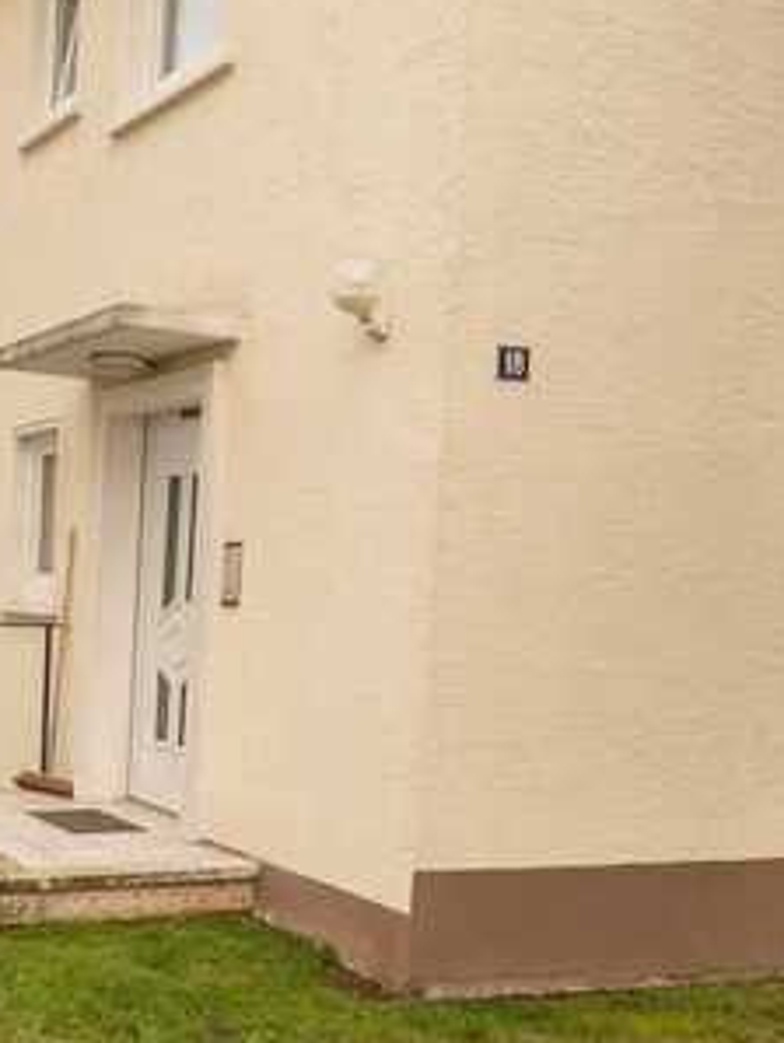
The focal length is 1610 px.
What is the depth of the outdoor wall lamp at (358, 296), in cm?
648.4
